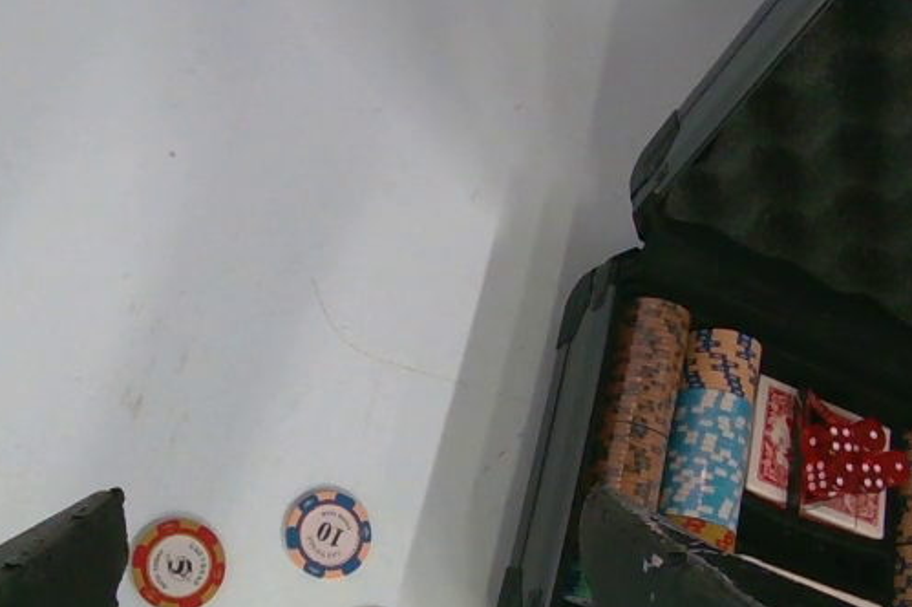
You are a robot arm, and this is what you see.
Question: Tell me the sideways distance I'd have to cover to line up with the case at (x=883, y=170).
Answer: 239 millimeters to the right.

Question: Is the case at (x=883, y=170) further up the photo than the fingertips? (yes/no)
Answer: Yes.

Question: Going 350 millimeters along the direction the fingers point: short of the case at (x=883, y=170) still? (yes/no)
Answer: No.

